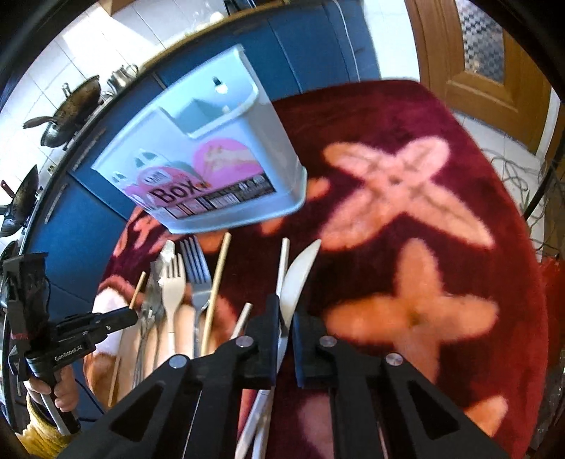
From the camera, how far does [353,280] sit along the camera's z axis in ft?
0.448

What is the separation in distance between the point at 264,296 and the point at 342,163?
145 mm

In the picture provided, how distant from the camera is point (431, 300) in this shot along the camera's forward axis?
0.350 feet

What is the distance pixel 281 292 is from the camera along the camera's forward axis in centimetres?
12.2

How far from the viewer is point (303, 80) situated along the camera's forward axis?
74.2cm

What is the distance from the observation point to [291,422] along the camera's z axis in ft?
0.339

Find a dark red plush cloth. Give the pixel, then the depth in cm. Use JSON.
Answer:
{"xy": [406, 176], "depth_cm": 16.2}

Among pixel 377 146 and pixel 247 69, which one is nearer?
pixel 247 69

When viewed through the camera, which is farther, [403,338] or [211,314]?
[211,314]

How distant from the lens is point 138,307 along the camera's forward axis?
21.0cm

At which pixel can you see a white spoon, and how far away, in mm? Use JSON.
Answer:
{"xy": [298, 273], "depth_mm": 126}

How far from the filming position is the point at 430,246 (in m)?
0.124

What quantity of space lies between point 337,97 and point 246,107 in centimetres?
23.7

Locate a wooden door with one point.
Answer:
[494, 53]

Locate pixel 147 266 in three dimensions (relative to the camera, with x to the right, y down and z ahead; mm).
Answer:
(-178, 27, 243)

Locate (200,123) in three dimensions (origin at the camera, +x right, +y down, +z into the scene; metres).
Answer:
(-0.075, -0.111, 0.165)

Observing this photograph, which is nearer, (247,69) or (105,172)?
(247,69)

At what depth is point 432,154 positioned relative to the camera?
0.162m

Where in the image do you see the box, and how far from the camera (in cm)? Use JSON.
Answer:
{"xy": [208, 170], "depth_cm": 15.3}

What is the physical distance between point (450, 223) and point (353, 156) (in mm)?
116

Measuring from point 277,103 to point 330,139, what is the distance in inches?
7.14
